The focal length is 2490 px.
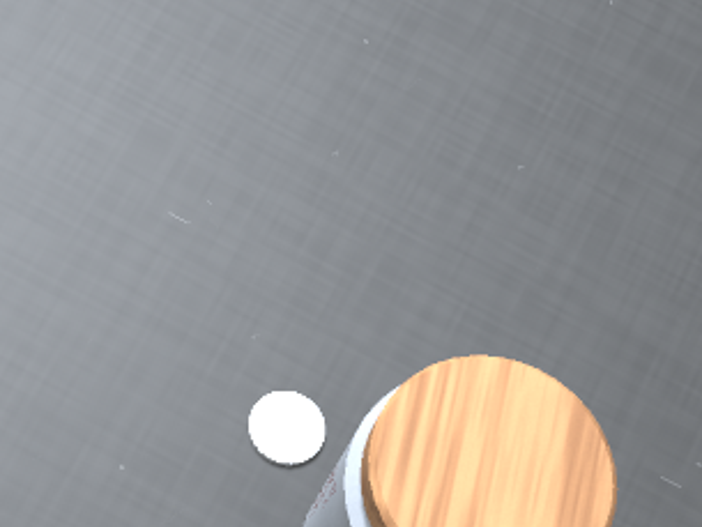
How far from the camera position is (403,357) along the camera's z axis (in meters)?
0.835

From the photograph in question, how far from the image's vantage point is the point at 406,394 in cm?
71.8

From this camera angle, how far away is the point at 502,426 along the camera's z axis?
2.362 ft

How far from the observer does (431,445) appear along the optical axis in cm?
71.3

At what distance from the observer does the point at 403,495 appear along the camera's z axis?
0.704 metres

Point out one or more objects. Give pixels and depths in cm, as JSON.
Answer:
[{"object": "jar", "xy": [454, 525], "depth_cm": 70.4}, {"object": "coin", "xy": [286, 429], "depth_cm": 81.3}]

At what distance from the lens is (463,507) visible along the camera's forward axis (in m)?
0.707

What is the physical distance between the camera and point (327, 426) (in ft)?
2.685
